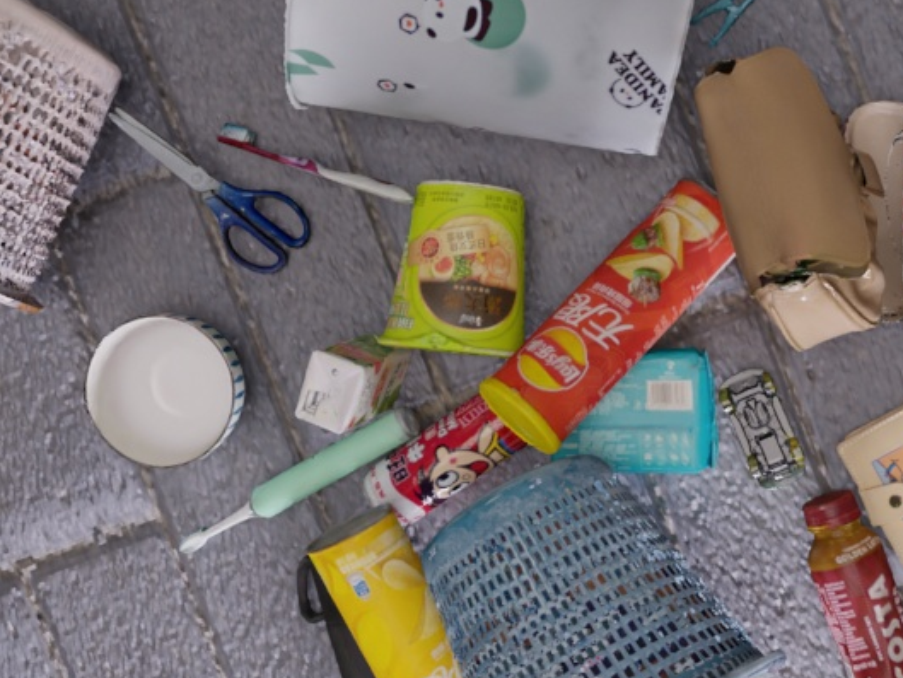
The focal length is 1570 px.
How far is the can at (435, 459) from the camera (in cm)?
118.0
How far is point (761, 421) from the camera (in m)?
1.144
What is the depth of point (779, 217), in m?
1.025
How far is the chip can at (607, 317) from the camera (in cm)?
111.2
